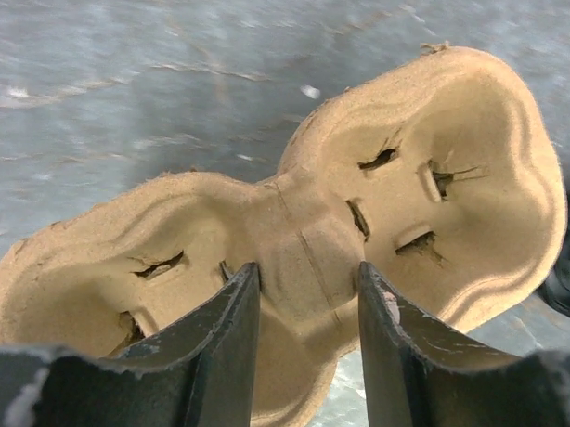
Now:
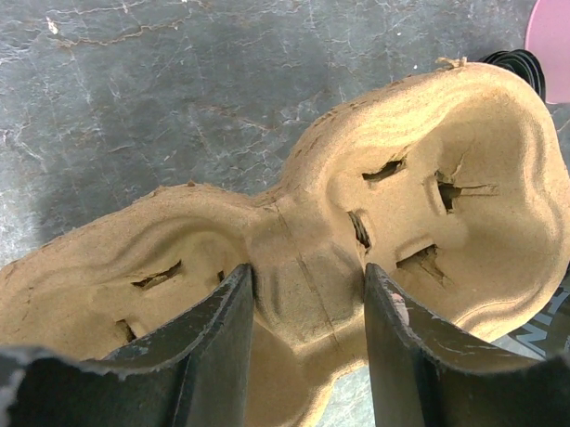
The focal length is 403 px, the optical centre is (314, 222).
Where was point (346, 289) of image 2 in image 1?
moved
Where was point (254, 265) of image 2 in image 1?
moved
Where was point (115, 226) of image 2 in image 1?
moved
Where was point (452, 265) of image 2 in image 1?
moved
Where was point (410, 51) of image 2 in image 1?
hidden
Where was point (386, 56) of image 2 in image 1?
hidden
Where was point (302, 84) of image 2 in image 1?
hidden
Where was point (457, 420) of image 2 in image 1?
on the gripper
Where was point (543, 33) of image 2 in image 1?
out of view
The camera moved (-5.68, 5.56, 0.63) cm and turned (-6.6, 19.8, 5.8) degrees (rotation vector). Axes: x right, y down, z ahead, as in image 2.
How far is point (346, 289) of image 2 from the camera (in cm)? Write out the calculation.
Same point in image 1: it moved, so can't triangulate
Depth by eye ≈ 14.3 cm
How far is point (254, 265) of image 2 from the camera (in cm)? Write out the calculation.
Same point in image 1: it moved, so can't triangulate
Depth by eye ≈ 14.0 cm
